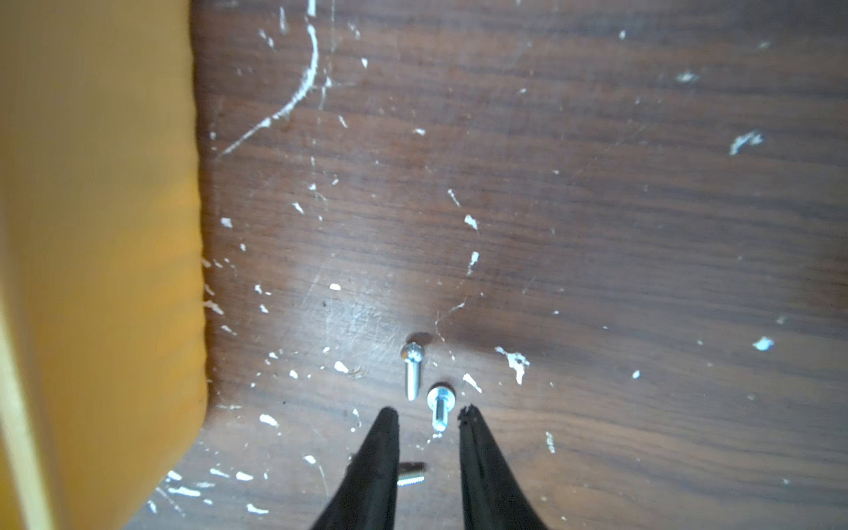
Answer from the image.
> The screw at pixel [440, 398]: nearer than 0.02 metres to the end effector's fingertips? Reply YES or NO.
NO
